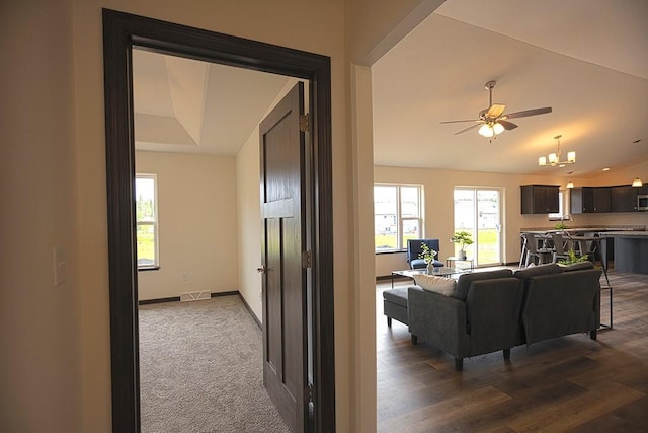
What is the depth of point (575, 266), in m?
3.430
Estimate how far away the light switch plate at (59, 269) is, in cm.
100.8
